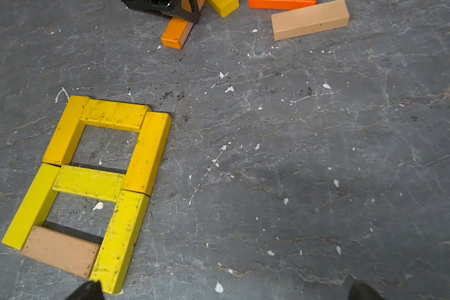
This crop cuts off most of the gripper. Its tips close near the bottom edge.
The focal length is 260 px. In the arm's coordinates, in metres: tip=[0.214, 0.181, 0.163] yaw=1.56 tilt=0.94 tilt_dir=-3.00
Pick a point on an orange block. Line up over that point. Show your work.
Orange block: at (178, 32)
Going straight down, the gripper lands at: (266, 289)
Gap right in the image ≈ -0.102 m
Gap up in the image ≈ 0.291 m
Image right, in the arm's axes = (cos(yaw), sin(yaw)) = (cos(1.56), sin(1.56)) = (0.011, 1.000)
Image up, in the arm's axes = (-sin(yaw), cos(yaw)) = (-1.000, 0.011)
Move = gap right × image right + gap up × image up = -0.102 × (0.011, 1.000) + 0.291 × (-1.000, 0.011) = (-0.292, -0.099) m
Goal = tip + move = (0.214, 0.181) + (-0.292, -0.099) = (-0.078, 0.082) m
Length of the move = √((-0.292)² + (-0.099)²) = 0.308 m
Lined up already (within 0.02 m)? 0.308 ≥ 0.02, so no
